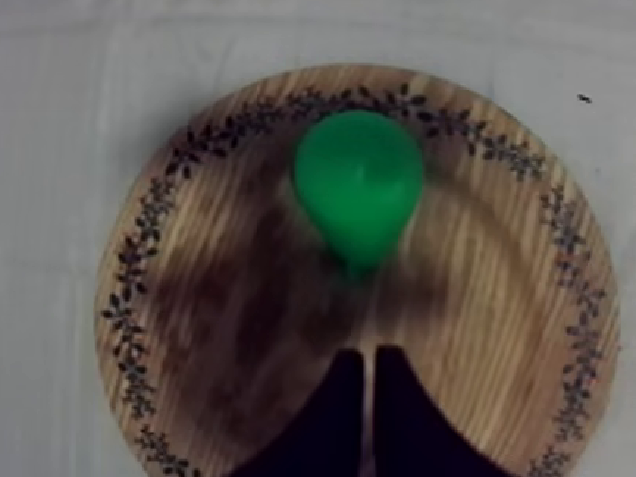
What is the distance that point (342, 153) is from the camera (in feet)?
0.856

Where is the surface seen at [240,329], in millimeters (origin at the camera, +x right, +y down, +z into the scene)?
(-45, 52, 324)

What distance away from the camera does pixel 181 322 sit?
1.069 ft

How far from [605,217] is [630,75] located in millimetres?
92

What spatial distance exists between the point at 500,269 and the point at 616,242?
2.95 inches

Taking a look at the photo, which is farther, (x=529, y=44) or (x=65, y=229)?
(x=65, y=229)

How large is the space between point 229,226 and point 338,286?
0.071 metres

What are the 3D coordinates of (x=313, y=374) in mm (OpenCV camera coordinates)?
(-3, 78, 320)

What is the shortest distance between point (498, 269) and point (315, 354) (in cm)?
11.4

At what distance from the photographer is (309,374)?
1.051 feet

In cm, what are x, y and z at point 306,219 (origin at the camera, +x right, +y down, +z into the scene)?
(-0.6, -1.1, 32.0)

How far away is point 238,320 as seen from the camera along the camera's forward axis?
324 millimetres

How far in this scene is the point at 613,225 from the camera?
304 millimetres

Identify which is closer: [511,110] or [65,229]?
[511,110]

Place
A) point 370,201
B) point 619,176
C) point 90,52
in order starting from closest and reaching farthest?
point 370,201 → point 619,176 → point 90,52

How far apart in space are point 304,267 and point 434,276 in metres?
0.072

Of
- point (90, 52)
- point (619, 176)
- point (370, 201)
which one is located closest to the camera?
point (370, 201)

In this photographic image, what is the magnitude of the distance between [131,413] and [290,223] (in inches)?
5.94

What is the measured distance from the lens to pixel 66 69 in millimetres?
340

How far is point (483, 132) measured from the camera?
30.2 centimetres

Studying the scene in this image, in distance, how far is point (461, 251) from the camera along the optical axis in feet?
1.017

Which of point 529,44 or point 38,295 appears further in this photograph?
point 38,295

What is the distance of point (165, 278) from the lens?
325 mm
